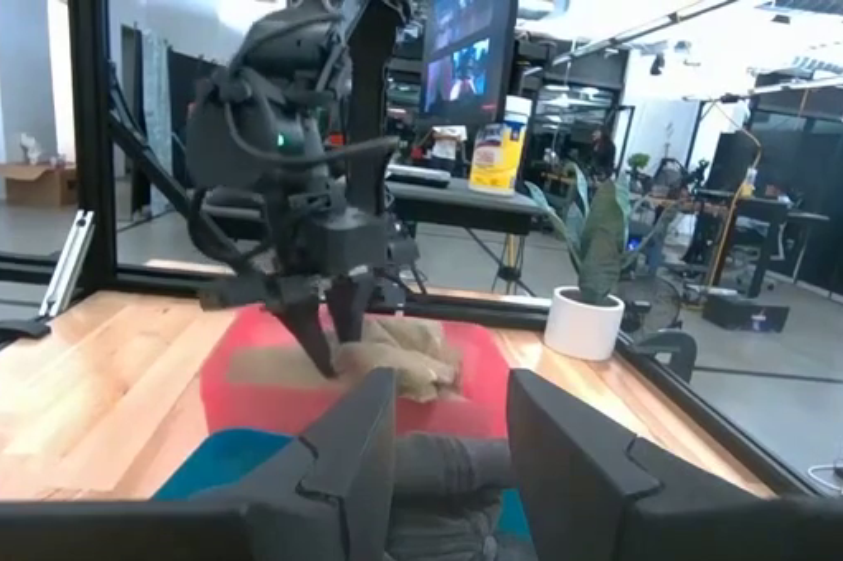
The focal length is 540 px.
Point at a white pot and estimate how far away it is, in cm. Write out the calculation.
Position in the image: (581, 332)
Opposite edges: (548, 316), (617, 332)
Size in pixels = √((617 - 548)² + (332 - 316)²) = 71 px
Actual size ≈ 9.1 cm
Distance from the camera = focal length · actual size / size in pixels = 540 · 9.1 / 71 = 69.2 cm
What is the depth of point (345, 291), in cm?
43.9
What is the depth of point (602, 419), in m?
0.08
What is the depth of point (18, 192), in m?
4.62
